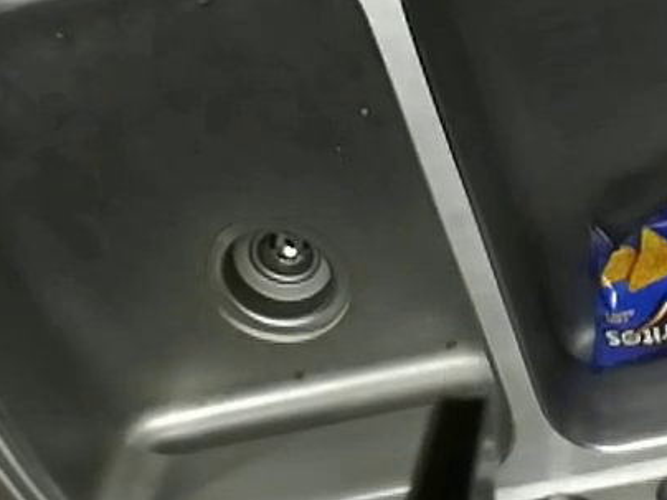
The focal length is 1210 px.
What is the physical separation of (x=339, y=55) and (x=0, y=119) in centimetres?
24.1

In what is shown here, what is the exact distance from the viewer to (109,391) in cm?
101.1

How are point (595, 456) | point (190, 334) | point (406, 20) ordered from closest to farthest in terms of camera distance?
point (406, 20), point (595, 456), point (190, 334)

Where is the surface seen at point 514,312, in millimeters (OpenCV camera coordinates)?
(123, 43, 822)

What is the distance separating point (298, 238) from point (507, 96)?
195mm

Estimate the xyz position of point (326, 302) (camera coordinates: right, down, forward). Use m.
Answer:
(-0.004, 0.041, 0.950)

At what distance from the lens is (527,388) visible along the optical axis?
2.760 feet

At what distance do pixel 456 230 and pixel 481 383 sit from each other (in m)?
0.189

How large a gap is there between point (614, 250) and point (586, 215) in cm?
3.6

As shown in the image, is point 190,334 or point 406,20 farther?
point 190,334

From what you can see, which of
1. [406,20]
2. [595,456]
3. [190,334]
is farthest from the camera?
[190,334]

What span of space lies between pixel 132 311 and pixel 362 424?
196mm

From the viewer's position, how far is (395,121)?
851 millimetres

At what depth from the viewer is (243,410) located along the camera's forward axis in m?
1.002

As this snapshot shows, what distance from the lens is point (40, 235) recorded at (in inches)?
37.42

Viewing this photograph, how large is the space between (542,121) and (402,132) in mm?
98

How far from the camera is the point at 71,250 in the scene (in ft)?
3.153

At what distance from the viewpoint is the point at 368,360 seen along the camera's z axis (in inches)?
38.07

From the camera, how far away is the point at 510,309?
0.816 metres

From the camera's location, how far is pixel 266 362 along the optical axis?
98.9 centimetres

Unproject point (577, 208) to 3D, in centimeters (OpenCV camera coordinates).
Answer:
(17.8, -3.1, 87.9)

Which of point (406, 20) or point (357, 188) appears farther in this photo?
point (357, 188)
